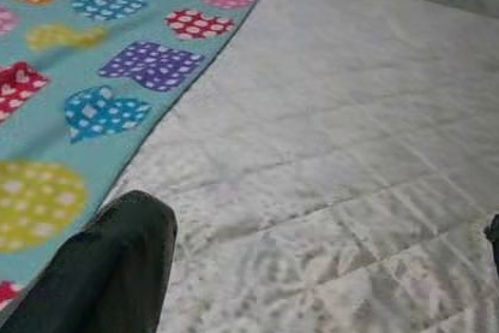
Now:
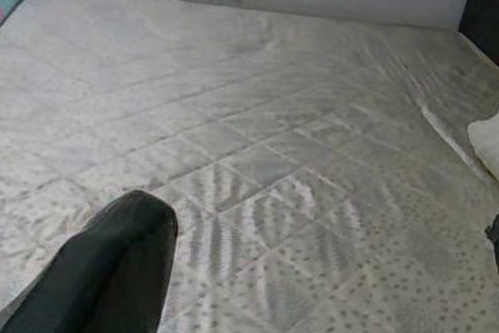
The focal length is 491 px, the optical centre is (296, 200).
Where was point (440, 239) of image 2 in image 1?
out of view
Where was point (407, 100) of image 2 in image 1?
out of view
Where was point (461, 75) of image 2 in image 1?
out of view
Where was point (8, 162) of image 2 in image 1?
[272, 174]
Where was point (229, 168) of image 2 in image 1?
out of view
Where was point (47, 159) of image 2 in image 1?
[309, 177]
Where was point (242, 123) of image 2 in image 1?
out of view
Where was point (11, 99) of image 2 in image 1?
[268, 96]
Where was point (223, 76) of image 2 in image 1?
[477, 101]
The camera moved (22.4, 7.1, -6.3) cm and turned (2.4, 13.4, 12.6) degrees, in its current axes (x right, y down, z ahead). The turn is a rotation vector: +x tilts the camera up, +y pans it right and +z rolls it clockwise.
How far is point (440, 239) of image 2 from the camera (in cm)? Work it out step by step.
In image 1: out of view, so can't triangulate
Depth ~ 71.6 cm
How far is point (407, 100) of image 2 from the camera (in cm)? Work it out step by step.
In image 1: out of view, so can't triangulate
Depth ~ 106.8 cm
